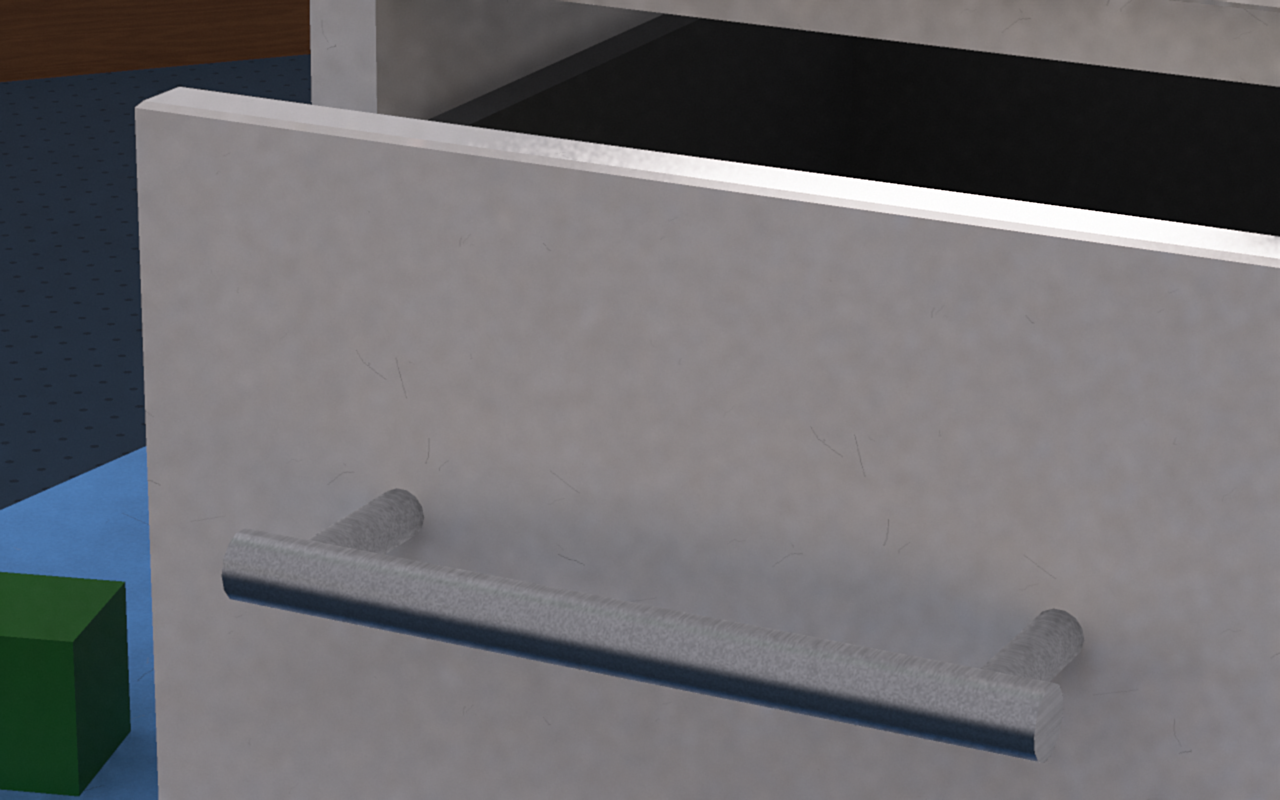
Query: What depth does the camera see point (399, 154) at in centimeters?
Result: 57.2
Query: What depth does the camera see point (452, 197) at in centimeters?
Result: 57.0
Query: What depth does the camera see point (766, 369) at in centimeters?
Result: 55.5
